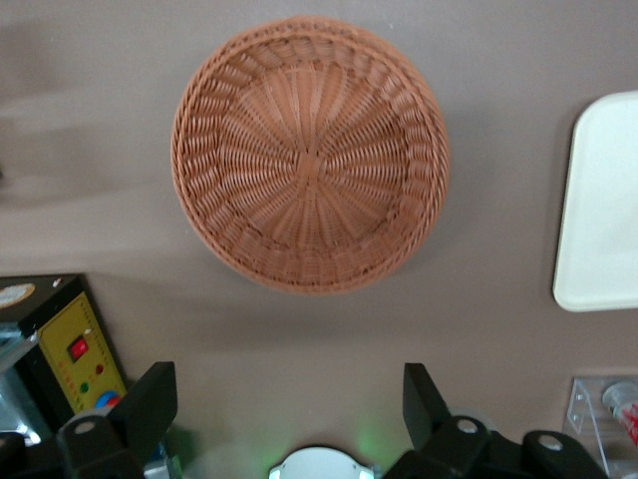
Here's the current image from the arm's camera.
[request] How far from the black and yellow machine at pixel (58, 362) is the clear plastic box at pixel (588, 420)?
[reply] 76cm.
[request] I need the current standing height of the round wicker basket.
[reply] 6cm.
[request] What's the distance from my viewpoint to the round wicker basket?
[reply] 44cm.
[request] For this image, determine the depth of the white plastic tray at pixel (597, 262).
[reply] 48cm.
